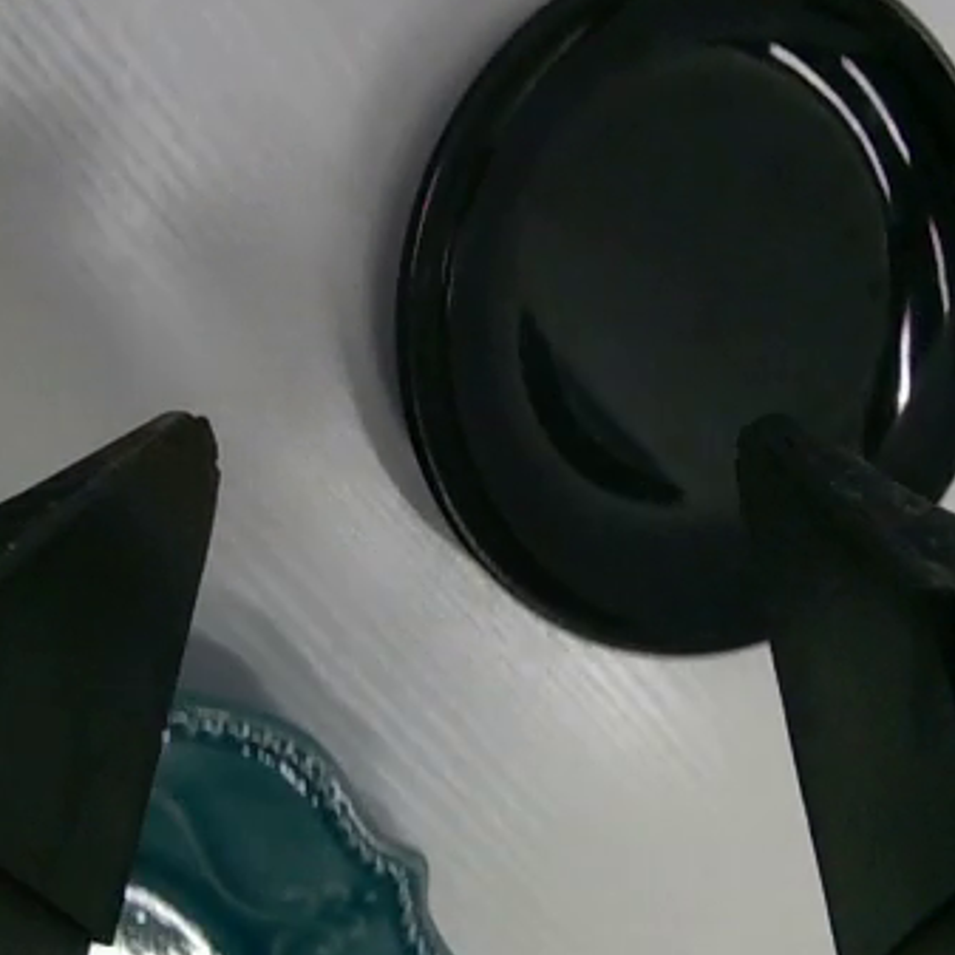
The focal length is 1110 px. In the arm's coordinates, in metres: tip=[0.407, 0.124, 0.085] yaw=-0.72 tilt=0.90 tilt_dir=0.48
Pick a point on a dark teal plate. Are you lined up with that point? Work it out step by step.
Dark teal plate: pixel (270, 879)
Where the gripper would land if lowered vertically: (340, 378)
Error right in the picture ~ -0.019 m
Error up in the picture ~ -0.088 m
Picture right, in the arm's axes = (cos(yaw), sin(yaw)) = (cos(-0.72), sin(-0.72)) = (0.752, -0.659)
Picture up, in the arm's axes = (-sin(yaw), cos(yaw)) = (0.659, 0.752)
Move = error right * picture right + error up * picture up = -0.019 * (0.752, -0.659) + (-0.088) * (0.659, 0.752) = (-0.072, -0.054) m
Goal = tip + move = (0.407, 0.124) + (-0.072, -0.054) = (0.335, 0.070) m
Length of the move = sqrt((-0.072)**2 + (-0.054)**2) = 0.090 m
Lined up (within 0.02 m)? 0.090 >= 0.02, so no
